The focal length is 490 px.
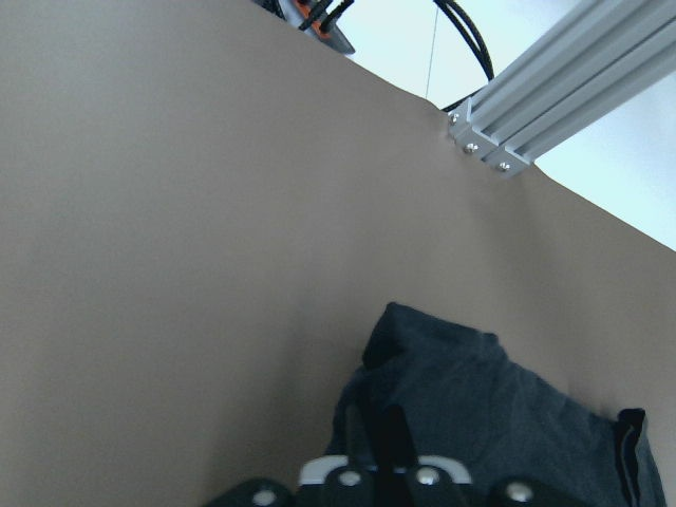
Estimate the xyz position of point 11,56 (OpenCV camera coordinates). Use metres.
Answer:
(-0.152, -0.093, 0.226)

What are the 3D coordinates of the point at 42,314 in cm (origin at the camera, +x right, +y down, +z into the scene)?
(-11.7, 2.3, 19.4)

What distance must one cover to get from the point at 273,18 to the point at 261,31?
17mm

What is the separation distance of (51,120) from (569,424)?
308 mm

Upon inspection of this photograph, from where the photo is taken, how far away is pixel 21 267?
7.71 inches

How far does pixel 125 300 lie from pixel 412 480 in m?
0.153

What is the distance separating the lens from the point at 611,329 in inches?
15.57

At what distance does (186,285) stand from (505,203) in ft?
0.856

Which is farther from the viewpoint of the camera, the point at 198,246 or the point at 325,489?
the point at 198,246

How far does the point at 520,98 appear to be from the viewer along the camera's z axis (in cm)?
35.1

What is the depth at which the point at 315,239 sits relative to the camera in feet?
0.911

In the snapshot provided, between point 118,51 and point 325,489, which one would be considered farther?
point 118,51

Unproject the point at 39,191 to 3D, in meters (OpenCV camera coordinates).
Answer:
(-0.128, -0.028, 0.210)

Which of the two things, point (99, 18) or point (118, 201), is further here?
point (99, 18)

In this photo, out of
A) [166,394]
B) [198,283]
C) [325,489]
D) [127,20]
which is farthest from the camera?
[127,20]

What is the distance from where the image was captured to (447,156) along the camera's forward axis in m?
0.368

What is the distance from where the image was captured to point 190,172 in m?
0.253

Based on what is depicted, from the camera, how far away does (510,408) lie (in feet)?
0.725

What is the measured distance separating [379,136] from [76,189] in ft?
0.638

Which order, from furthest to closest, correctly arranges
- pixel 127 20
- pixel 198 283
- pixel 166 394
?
pixel 127 20
pixel 198 283
pixel 166 394

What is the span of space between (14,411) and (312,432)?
0.394ft

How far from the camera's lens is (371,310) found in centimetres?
27.9

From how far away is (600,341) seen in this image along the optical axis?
38.1 cm
